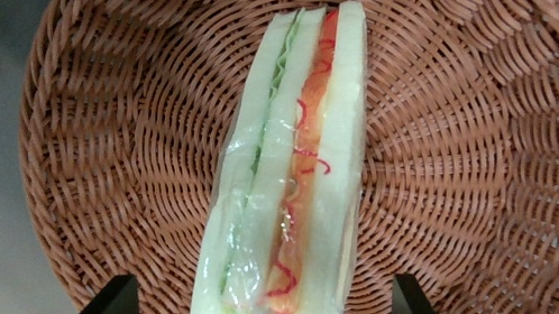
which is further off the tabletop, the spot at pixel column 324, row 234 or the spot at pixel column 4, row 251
spot at pixel column 324, row 234

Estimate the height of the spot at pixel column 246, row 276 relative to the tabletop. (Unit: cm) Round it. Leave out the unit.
12

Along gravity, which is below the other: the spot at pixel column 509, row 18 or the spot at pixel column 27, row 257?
spot at pixel column 27, row 257

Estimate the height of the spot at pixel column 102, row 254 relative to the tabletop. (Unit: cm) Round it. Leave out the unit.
4

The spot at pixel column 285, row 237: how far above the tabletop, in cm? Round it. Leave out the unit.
11

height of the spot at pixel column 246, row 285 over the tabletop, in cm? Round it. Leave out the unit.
12

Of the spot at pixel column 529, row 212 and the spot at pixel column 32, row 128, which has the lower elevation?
spot at pixel column 529, row 212

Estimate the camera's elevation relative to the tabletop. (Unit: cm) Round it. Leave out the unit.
24

